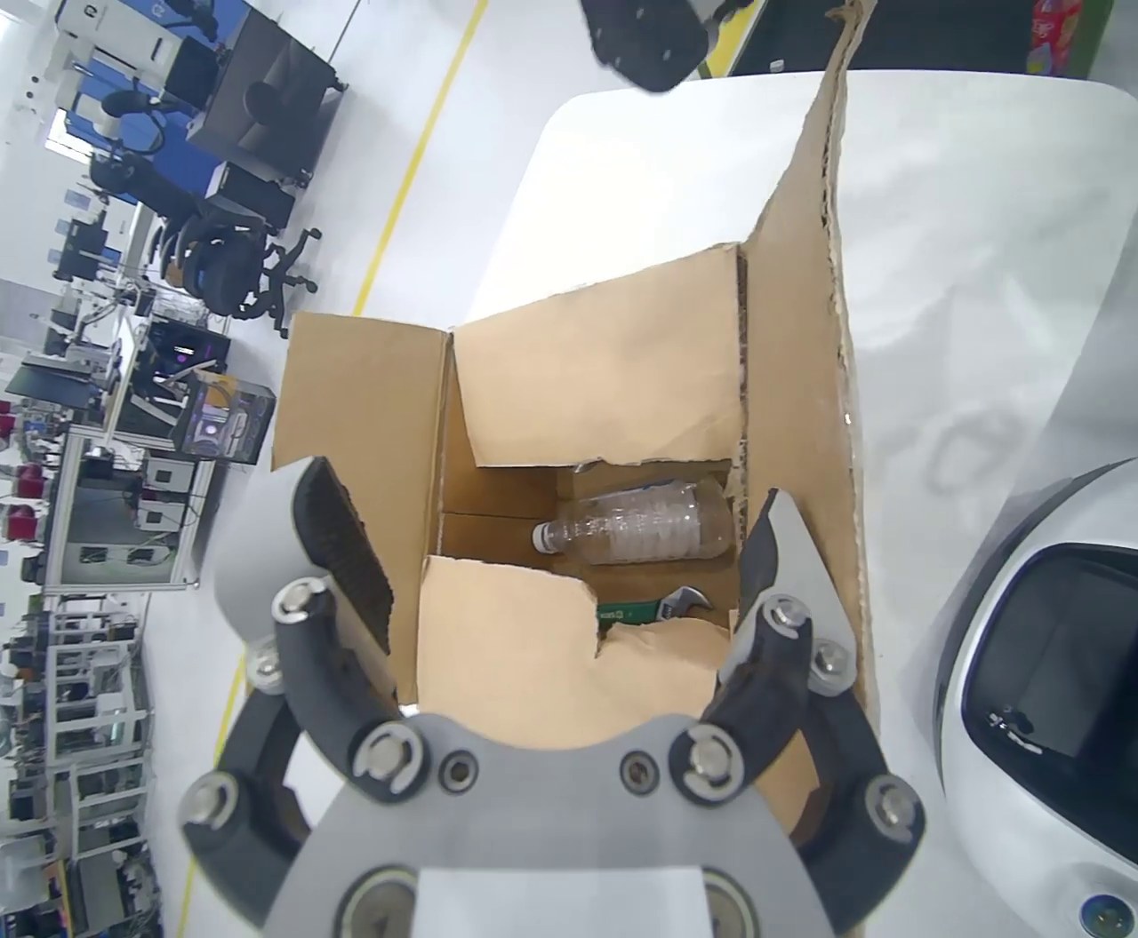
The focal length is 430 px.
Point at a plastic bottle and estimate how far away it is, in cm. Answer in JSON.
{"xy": [640, 534], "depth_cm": 35.9}
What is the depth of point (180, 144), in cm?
279.2
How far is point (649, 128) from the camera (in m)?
0.462
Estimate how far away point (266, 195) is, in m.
2.921
